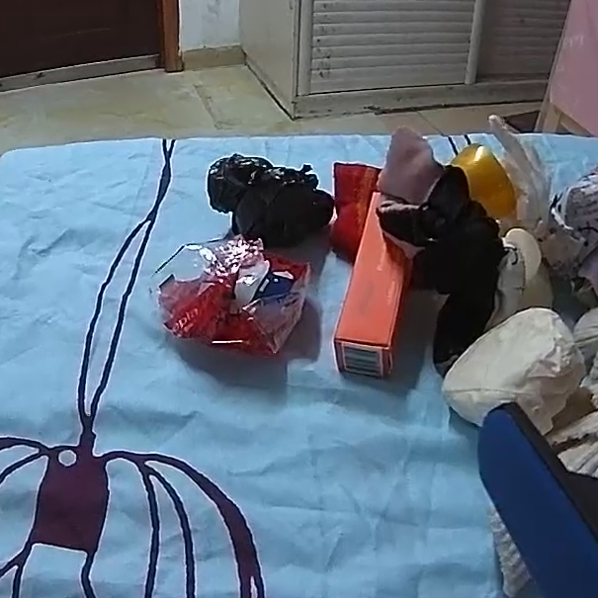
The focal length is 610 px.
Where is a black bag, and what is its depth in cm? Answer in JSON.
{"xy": [269, 199], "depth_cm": 30.1}
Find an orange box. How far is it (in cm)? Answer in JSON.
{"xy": [375, 299], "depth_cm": 25.1}
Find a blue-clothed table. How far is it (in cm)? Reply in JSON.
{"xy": [121, 561], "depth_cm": 18.5}
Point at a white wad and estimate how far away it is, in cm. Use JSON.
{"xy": [513, 364], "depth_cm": 20.1}
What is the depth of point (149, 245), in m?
0.33
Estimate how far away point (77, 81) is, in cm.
246.8
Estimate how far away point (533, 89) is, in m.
2.29
